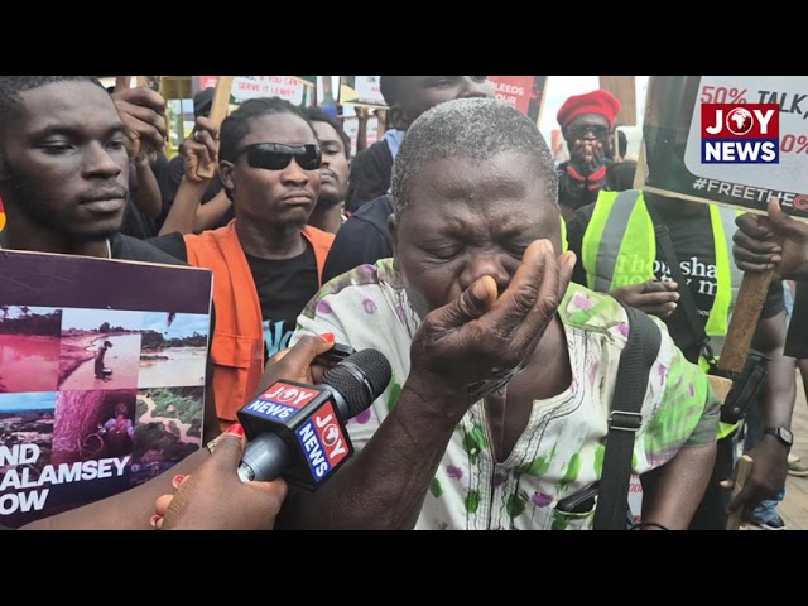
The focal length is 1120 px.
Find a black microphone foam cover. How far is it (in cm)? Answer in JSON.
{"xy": [360, 379], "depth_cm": 111.2}
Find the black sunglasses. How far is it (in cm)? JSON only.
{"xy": [282, 155], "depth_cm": 189.7}
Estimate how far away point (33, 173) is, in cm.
142.7
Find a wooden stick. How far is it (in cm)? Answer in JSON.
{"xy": [217, 116], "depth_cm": 203.9}
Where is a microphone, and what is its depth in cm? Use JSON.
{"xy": [309, 422], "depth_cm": 103.7}
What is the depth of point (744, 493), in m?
1.687
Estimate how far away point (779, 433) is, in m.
1.794
